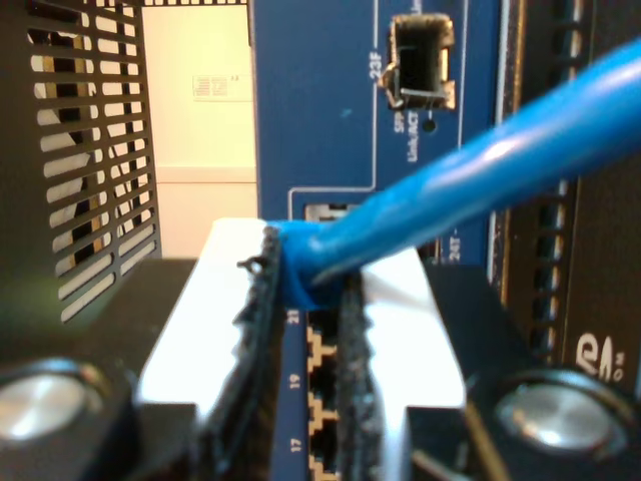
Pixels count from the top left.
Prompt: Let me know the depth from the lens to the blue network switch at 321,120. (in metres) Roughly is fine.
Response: I'd estimate 0.12 metres.

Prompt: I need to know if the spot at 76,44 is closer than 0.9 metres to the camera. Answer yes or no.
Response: yes

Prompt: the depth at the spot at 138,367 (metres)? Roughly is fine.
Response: Approximately 0.07 metres.

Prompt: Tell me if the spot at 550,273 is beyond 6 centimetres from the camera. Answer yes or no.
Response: yes

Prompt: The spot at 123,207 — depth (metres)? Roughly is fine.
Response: Roughly 0.46 metres.

